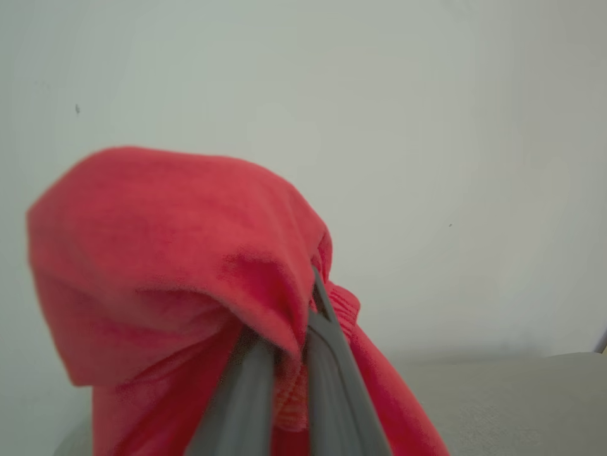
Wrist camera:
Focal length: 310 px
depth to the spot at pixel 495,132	461 millimeters.
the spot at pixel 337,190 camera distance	427 millimeters.
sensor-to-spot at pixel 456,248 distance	532 millimeters.
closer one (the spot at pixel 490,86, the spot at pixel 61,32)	The spot at pixel 61,32.
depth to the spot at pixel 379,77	384 millimeters.
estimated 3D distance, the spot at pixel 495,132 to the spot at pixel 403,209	174 millimeters.
